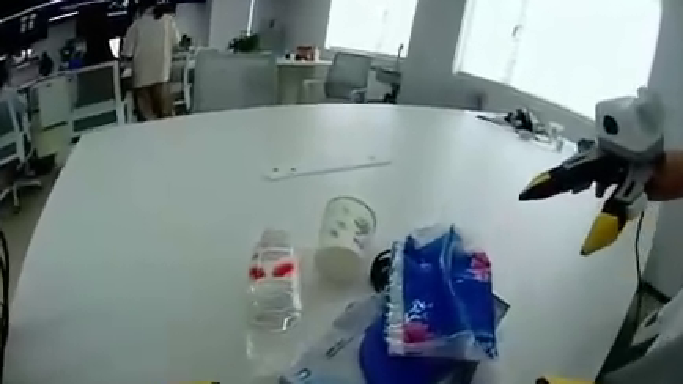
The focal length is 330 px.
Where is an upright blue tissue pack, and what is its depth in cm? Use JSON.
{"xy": [441, 293], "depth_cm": 29.4}
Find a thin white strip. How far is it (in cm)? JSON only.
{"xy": [324, 164], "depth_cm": 66.7}
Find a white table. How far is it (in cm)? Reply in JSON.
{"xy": [148, 227], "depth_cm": 39.0}
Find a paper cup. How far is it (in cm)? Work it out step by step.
Pixel: (343, 233)
Endpoints: (336, 283), (354, 197)
Size in pixels = sqrt((354 - 336)^2 + (283 - 197)^2) = 88 px
Real size: about 10.4 cm
Depth = focal length * real size / size in pixels = 330 * 10.4 / 88 = 39.0 cm
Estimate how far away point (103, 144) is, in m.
0.633
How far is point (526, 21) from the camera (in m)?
2.129
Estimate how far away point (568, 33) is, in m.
1.901
